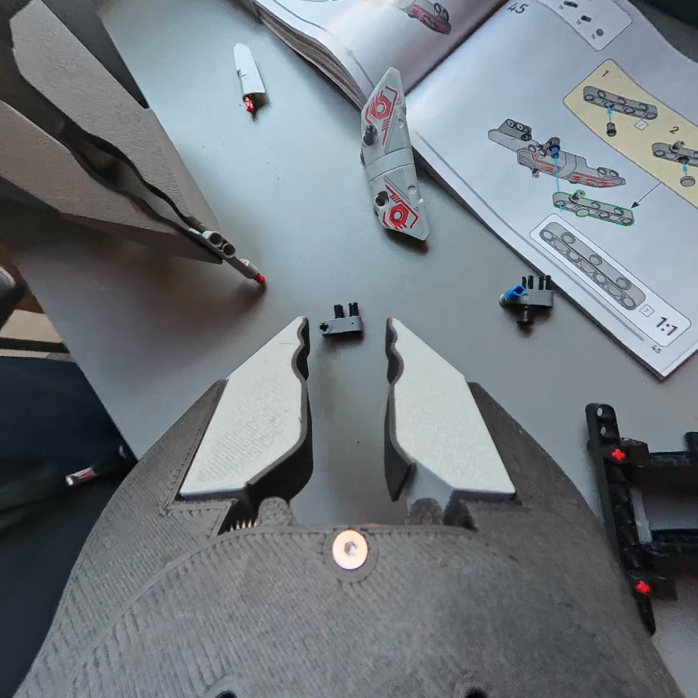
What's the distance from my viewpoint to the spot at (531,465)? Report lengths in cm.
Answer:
Maybe 6.8 centimetres.
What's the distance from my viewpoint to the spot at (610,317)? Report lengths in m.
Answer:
The spot at (610,317) sits about 0.139 metres away.
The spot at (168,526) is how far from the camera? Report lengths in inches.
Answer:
Somewhere near 2.2 inches.
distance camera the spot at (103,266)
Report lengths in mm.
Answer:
Looks like 193 millimetres.
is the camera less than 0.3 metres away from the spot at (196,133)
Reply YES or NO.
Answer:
YES
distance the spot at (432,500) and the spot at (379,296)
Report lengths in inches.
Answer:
approx 4.6 inches
